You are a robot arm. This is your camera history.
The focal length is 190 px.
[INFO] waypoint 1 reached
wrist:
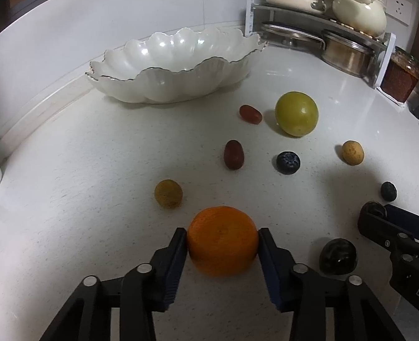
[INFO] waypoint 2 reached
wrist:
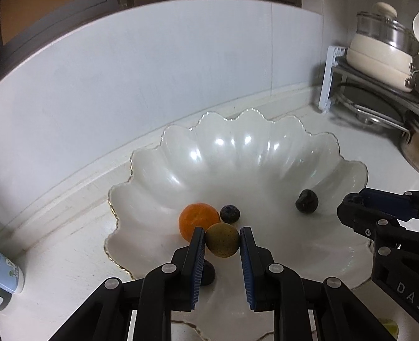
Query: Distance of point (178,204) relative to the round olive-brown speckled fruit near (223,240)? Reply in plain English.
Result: They're about 0.142 meters apart.
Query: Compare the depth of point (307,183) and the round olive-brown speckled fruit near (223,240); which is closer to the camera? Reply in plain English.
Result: The round olive-brown speckled fruit near (223,240), I think.
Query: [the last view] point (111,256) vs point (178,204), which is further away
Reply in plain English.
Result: Point (178,204) is farther.
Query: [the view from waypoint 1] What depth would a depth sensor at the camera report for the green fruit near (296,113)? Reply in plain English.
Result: Estimated at 0.168 meters.
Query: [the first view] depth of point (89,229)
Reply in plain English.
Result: Approximately 0.139 meters.
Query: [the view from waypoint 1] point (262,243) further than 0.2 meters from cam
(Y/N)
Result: N
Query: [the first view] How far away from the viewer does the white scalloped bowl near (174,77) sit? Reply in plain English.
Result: Depth: 0.181 meters.
